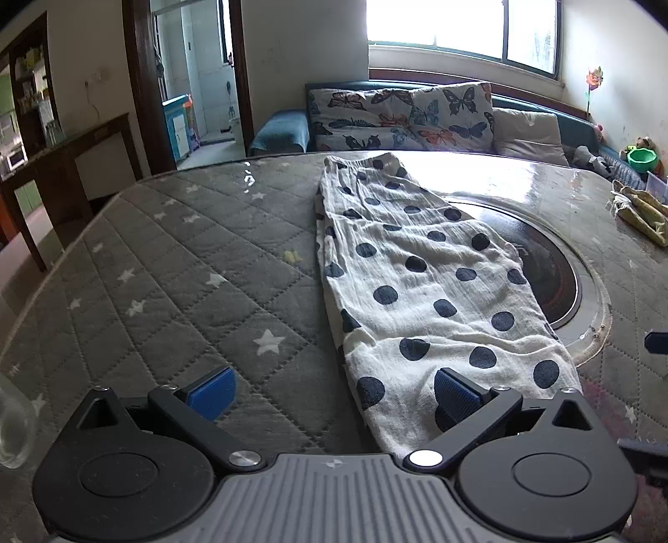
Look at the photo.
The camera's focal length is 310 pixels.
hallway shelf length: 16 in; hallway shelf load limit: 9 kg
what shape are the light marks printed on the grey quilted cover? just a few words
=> five-pointed stars
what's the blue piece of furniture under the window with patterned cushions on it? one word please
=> sofa
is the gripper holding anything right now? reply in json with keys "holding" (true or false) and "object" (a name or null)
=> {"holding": false, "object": null}
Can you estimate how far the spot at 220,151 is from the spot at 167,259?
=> Just about 10.1 ft.
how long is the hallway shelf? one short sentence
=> the hallway shelf is 16 in long.
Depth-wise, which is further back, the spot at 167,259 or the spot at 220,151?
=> Looks like the spot at 220,151.
